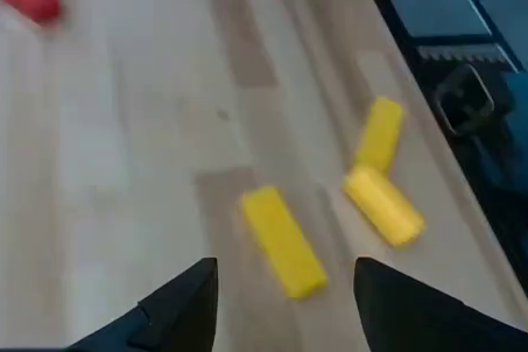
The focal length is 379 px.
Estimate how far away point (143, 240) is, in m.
0.243
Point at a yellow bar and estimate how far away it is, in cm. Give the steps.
Position in the image: (283, 241)
Endpoints: (252, 191), (311, 292)
Apparent size = √((311 - 252)² + (292 - 191)²) = 117 px
True size ≈ 7.7 cm
Distance from the camera = focal length · true size / apparent size = 379 · 7.7 / 117 = 24.9 cm
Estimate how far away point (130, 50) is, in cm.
30.4
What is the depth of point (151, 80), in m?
0.297
